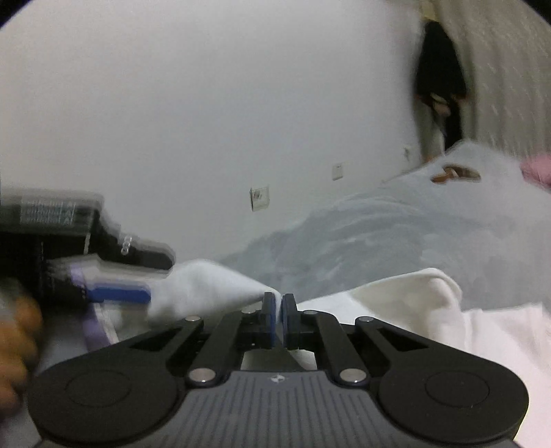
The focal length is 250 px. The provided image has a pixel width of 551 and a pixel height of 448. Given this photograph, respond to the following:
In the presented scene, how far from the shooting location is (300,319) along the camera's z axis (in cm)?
9.7

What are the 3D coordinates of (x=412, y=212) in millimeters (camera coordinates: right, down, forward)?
(232, -45, 393)

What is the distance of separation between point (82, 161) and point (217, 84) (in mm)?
566

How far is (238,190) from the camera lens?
1027 mm

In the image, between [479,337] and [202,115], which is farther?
[202,115]

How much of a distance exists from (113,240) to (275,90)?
3.508 ft

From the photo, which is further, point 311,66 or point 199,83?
point 311,66

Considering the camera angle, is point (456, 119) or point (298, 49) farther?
point (456, 119)

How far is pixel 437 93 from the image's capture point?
146.7 cm

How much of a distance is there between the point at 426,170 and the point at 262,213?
0.707 meters

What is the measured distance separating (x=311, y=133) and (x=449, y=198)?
2.872 feet

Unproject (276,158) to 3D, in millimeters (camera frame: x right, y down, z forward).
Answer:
(-5, -354, 1093)

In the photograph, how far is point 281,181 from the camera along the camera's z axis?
45.16 inches

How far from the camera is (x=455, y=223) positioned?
0.351m

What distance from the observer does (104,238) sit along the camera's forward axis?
0.454ft

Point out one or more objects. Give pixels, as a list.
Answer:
- white sleeve (206, 286)

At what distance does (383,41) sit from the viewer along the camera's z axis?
132.8 cm

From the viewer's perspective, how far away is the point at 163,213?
2.836 ft
